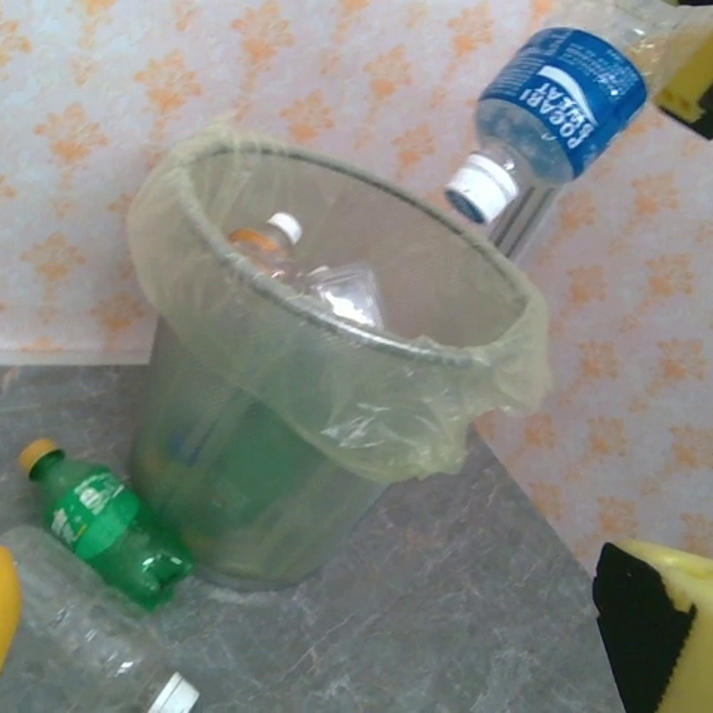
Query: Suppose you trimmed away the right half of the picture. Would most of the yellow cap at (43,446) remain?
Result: Yes
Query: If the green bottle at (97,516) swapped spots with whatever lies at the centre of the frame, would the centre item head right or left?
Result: Left
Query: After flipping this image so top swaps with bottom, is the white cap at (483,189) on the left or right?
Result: Right
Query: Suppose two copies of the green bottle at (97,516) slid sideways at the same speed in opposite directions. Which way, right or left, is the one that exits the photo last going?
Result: Right
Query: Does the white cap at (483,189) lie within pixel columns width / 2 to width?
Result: Yes
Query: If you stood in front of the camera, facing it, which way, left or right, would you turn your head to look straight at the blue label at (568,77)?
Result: Left
